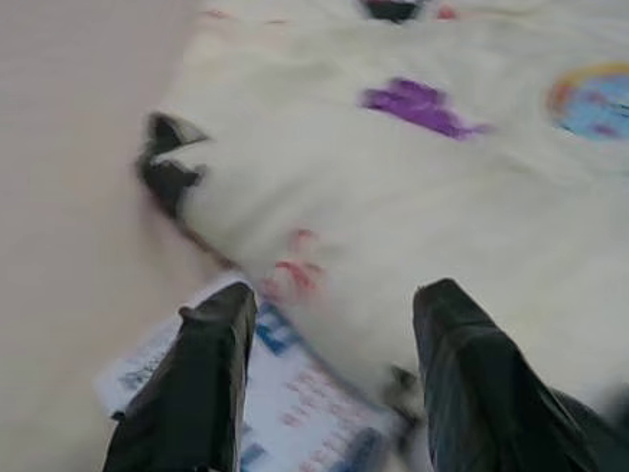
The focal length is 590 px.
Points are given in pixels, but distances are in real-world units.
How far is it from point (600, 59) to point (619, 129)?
109mm

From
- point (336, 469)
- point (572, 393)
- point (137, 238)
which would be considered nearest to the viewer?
point (572, 393)

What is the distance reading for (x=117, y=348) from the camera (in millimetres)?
423

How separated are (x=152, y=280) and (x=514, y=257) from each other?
283 millimetres

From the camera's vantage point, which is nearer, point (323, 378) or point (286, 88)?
point (323, 378)

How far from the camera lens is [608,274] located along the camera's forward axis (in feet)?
0.941

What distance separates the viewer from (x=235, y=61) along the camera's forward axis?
0.564 metres

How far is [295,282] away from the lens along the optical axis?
1.136 ft

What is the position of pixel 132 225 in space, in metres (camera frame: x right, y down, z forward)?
(-0.160, -0.009, 0.505)

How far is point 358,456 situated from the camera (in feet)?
1.090

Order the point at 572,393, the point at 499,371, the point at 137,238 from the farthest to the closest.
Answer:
the point at 137,238 > the point at 572,393 > the point at 499,371

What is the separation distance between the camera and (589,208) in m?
0.328

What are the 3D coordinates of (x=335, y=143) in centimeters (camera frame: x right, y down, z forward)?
(1.2, -5.6, 35.8)

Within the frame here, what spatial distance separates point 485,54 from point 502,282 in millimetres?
376

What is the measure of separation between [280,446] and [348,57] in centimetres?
38.2

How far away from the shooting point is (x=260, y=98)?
52.5cm

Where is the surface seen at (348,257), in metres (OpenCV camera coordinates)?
(0.018, 0.012, 0.320)

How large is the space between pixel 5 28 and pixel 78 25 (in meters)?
0.110

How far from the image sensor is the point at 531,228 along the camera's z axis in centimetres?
31.3

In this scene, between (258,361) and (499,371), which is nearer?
(499,371)

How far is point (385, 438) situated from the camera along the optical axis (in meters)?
0.317

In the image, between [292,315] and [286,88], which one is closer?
[292,315]

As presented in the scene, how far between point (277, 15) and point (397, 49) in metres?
0.139
